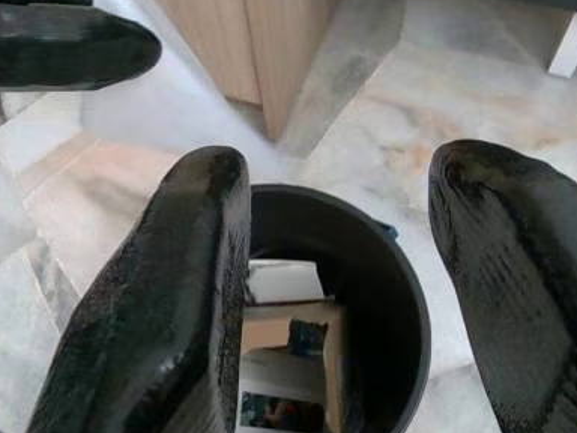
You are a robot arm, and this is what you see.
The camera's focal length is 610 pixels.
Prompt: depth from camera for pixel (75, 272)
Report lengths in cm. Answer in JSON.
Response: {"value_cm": 80.5}

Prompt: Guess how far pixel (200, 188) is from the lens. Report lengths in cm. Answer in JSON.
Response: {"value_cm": 7.4}

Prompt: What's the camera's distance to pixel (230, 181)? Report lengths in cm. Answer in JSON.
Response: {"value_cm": 8.1}

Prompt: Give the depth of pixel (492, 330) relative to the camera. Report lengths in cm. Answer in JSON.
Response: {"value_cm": 8.1}

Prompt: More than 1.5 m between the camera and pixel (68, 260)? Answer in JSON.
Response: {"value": false}

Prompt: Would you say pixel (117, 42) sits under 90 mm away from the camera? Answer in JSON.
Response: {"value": false}

